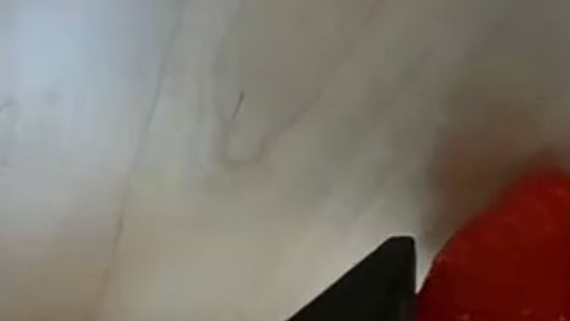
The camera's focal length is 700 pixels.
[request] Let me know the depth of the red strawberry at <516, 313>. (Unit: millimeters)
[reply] 95mm
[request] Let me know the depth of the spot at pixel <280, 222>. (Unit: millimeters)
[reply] 128mm
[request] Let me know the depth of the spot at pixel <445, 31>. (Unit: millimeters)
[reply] 90mm
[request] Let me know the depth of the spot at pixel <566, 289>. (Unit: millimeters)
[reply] 94mm
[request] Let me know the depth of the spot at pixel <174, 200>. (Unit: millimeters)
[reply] 126mm
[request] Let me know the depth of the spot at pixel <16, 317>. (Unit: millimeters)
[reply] 166mm
